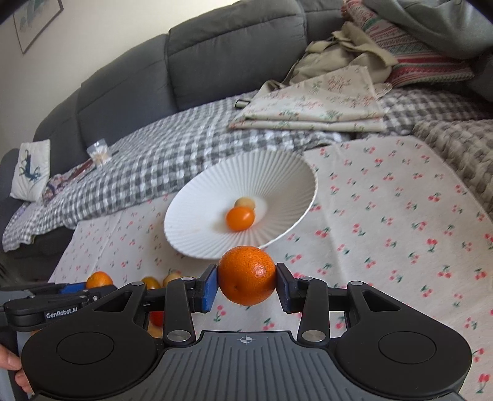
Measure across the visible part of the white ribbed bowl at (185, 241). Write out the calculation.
Physical size ~ 21.0 cm
Opposite edges: (169, 244), (312, 166)
Size in pixels = sqrt((312 - 169)**2 + (244 - 166)**2) = 163 px
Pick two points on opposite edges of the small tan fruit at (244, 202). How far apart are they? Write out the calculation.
Physical size ~ 2.7 cm
Opposite edges: (236, 201), (255, 204)
Size in pixels = sqrt((255 - 236)**2 + (204 - 201)**2) = 19 px
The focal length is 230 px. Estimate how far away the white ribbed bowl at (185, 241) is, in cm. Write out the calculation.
Distance = focal length * physical size / size in pixels = 230 * 21.0 / 163 = 29.6 cm
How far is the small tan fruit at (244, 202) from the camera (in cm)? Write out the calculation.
Distance = focal length * physical size / size in pixels = 230 * 2.7 / 19 = 32.7 cm
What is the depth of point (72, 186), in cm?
65.2
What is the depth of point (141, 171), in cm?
47.3
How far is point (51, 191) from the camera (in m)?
0.756
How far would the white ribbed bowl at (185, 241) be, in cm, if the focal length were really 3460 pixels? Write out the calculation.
Distance = focal length * physical size / size in pixels = 3460 * 21.0 / 163 = 445.8 cm
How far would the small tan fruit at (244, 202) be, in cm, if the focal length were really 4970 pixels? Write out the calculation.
Distance = focal length * physical size / size in pixels = 4970 * 2.7 / 19 = 706.3 cm
